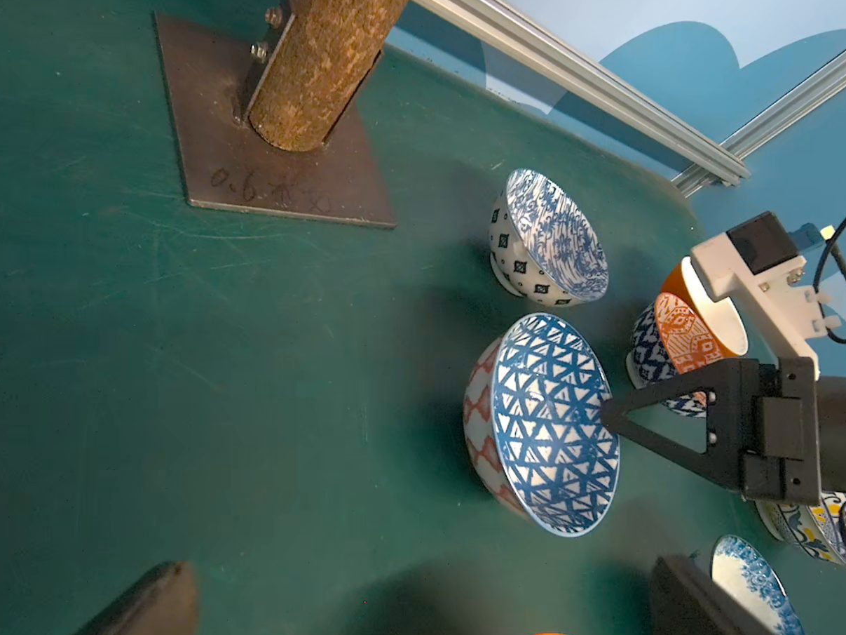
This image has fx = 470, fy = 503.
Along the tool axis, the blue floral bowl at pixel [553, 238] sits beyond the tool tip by 0.33 m.
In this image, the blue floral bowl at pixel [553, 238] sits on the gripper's right.
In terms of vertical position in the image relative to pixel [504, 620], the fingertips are further up.
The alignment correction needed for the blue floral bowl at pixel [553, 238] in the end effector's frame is 0.11 m right and 0.06 m down.
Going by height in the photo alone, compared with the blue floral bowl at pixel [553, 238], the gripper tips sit lower.
